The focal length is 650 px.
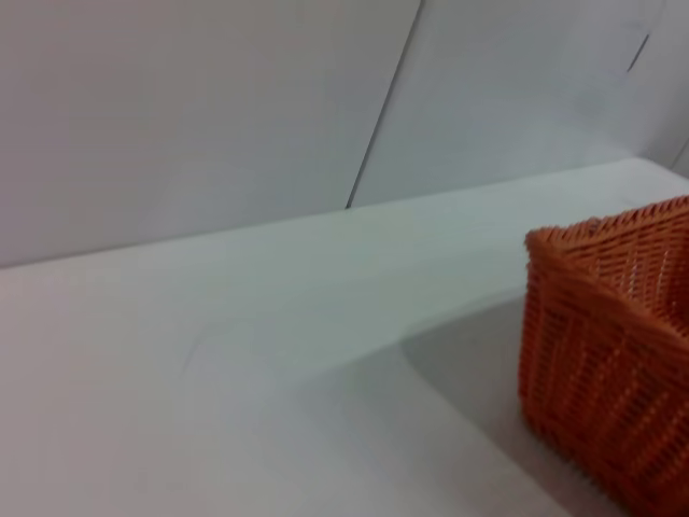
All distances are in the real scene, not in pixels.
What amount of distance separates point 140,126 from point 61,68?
50mm

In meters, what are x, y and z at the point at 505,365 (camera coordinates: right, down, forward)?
(0.098, 0.061, 0.383)

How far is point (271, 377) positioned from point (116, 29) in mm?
172

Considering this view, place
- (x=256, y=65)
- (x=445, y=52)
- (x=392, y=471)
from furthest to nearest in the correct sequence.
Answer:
(x=445, y=52) > (x=256, y=65) > (x=392, y=471)

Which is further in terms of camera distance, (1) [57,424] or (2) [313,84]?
(2) [313,84]

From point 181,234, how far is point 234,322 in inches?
3.11

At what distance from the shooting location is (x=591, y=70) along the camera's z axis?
2.096 feet

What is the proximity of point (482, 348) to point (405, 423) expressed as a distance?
3.78 inches

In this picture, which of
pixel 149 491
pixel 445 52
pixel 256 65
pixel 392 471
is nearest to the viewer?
pixel 149 491

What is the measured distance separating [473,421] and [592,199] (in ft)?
1.44

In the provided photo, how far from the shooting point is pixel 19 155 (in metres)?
0.29

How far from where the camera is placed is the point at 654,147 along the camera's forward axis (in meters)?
0.91

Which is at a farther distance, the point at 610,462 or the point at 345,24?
the point at 345,24

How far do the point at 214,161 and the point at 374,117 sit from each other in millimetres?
129

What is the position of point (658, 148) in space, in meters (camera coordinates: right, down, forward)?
(0.449, -0.159, 0.928)

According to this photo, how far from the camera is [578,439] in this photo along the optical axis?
31.1 cm

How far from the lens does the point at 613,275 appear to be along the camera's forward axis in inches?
15.71

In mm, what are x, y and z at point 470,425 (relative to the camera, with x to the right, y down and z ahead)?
(67, 82, 328)

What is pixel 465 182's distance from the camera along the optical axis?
59.9cm

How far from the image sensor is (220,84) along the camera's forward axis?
34.4cm

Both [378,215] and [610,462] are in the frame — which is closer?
[610,462]

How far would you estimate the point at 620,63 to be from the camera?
0.67 m

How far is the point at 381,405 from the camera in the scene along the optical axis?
0.32 m
